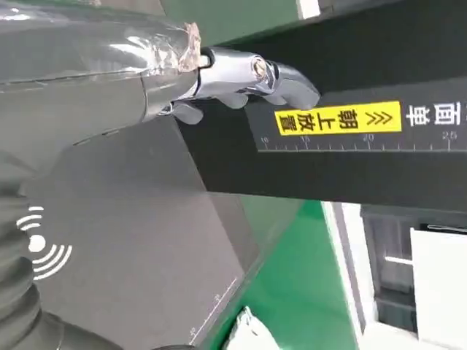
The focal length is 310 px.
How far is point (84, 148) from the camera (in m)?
0.252
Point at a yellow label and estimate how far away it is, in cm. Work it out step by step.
Position in the image: (368, 118)
Edges: (277, 121), (401, 116)
Size in pixels = sqrt((401 - 277)^2 + (121 - 116)^2) = 124 px
Actual size ≈ 9.2 cm
Depth = focal length * actual size / size in pixels = 310 * 9.2 / 124 = 23.0 cm
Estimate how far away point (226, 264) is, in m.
0.407
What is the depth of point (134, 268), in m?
0.290
